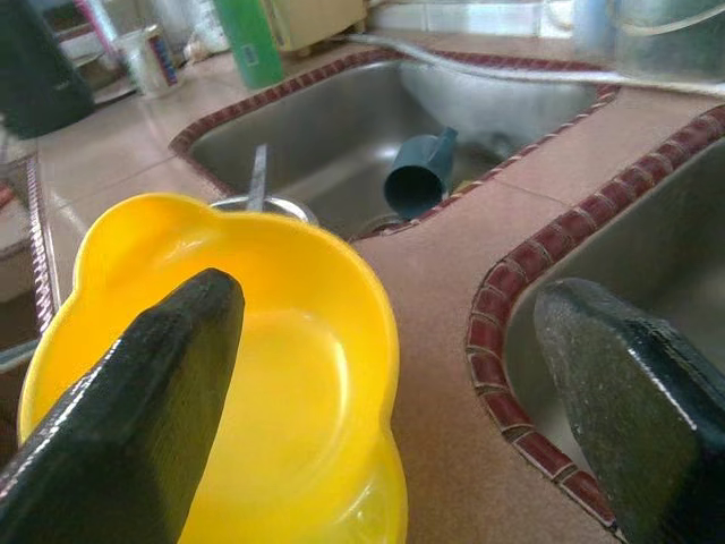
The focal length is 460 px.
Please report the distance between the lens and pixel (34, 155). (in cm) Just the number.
66.5

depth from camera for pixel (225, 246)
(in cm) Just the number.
18.1

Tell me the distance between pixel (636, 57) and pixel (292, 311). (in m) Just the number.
0.331

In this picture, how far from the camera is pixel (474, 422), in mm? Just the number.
177

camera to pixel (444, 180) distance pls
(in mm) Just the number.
537

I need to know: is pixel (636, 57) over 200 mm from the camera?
Yes.

